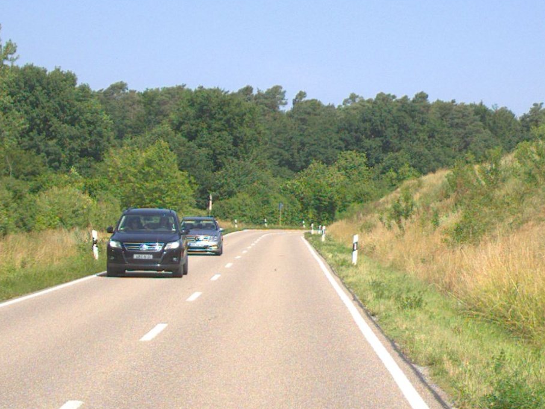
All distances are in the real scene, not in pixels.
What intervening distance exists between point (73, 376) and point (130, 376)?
0.53m

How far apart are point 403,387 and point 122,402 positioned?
2.83 m

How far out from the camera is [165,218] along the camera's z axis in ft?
162

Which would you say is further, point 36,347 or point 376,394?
point 36,347

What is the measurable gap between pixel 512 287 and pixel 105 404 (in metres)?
14.2

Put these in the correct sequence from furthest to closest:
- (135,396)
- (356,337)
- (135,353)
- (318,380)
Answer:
(356,337) > (135,353) > (318,380) > (135,396)

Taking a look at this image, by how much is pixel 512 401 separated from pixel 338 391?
9.79 feet

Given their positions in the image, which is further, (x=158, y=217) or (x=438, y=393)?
(x=158, y=217)

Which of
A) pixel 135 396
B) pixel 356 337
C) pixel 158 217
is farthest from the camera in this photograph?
pixel 158 217

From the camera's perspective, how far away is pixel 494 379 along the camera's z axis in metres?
17.9

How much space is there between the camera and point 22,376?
18.4m

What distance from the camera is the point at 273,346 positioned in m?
22.8

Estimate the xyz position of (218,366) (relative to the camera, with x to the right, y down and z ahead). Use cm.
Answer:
(-51, 155, 1985)

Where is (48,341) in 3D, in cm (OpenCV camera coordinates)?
(-252, 153, 2318)

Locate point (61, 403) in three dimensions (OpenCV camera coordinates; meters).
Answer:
(-1.64, 1.54, 16.05)

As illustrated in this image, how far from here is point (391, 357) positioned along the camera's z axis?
70.1ft

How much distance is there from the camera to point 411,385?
18057mm

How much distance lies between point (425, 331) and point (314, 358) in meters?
4.58

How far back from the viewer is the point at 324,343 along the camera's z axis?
926 inches

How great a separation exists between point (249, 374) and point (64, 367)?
1.78 metres

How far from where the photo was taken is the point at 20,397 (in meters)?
16.4

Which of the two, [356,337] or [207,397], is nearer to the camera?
[207,397]

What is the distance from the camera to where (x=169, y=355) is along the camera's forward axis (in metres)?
21.5
